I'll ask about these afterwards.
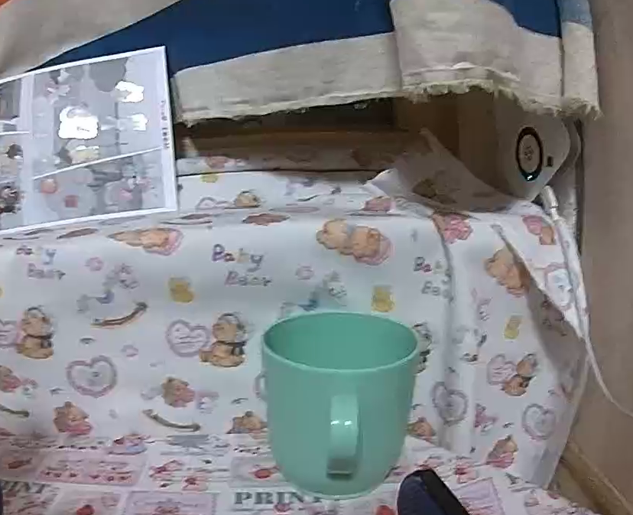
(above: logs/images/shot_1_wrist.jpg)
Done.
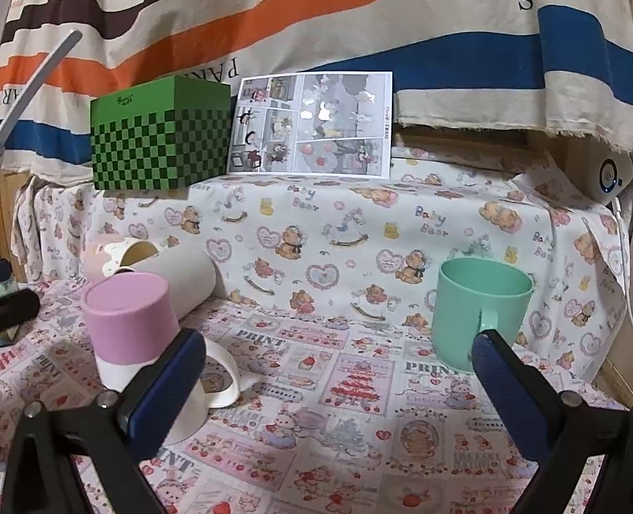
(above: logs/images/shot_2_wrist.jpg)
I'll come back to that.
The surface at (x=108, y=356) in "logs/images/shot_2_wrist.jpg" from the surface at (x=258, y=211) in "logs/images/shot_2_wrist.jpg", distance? I get 22.0 cm.
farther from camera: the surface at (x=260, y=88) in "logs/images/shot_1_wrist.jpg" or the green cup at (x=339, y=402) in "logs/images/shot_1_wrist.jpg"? That would be the surface at (x=260, y=88) in "logs/images/shot_1_wrist.jpg".
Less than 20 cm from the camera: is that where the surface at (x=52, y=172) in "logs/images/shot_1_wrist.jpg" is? No.
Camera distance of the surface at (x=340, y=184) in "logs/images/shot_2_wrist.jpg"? 34.1 cm.
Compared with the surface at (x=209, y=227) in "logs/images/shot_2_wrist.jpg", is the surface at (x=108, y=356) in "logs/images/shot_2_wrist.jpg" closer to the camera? Yes.
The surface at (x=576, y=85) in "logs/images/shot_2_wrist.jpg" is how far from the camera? 15.9 cm from the camera.
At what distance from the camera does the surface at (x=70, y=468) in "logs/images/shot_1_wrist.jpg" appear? 25.9 cm from the camera.
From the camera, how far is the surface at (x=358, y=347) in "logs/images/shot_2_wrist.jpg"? Maybe 30.7 cm.
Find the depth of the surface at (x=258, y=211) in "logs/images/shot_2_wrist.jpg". About 33.5 cm from the camera.
